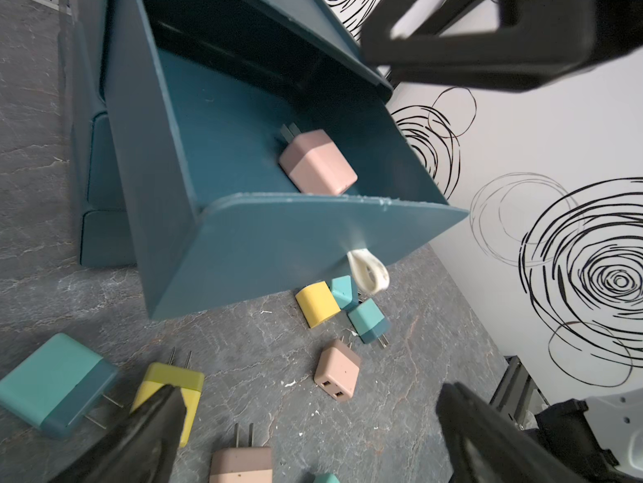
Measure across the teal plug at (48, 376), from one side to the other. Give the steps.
Real size: about 4.7 cm
Edges: (27, 357), (86, 412)
Apparent size = sqrt((86 - 27)^2 + (412 - 357)^2) = 81 px
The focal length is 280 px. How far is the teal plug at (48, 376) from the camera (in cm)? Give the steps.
Depth = focal length * real size / apparent size = 280 * 4.7 / 81 = 16.2 cm
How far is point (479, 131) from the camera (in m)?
0.672
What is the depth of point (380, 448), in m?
0.303
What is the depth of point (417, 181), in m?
0.209
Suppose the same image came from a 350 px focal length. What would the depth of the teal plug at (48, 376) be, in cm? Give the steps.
Depth = focal length * real size / apparent size = 350 * 4.7 / 81 = 20.3 cm
